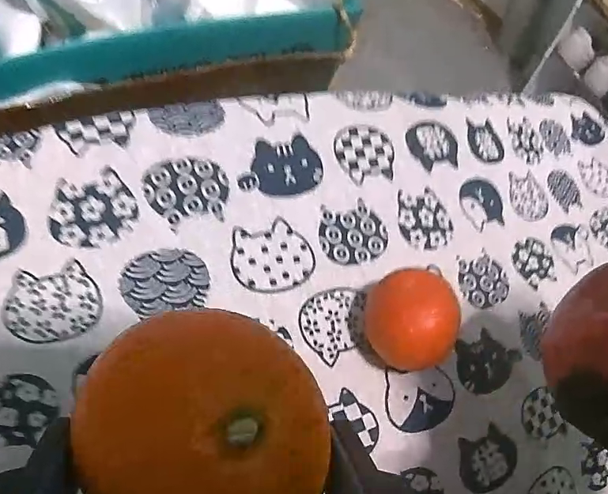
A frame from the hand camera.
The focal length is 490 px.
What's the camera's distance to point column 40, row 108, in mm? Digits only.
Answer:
319
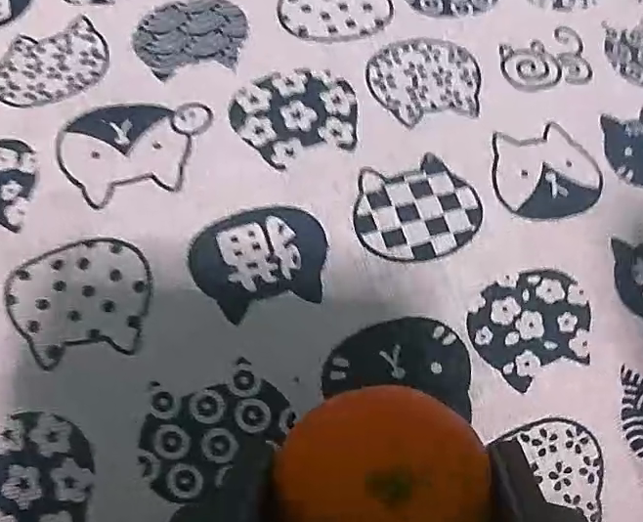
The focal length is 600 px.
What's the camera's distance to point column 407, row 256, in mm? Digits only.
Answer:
173
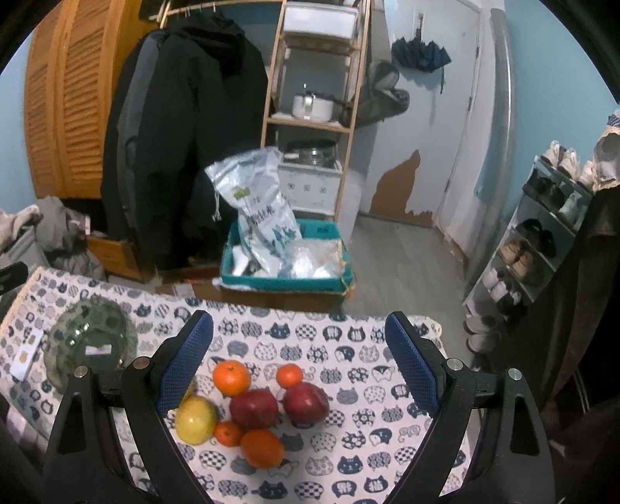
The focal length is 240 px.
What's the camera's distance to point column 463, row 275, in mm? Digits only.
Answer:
1320
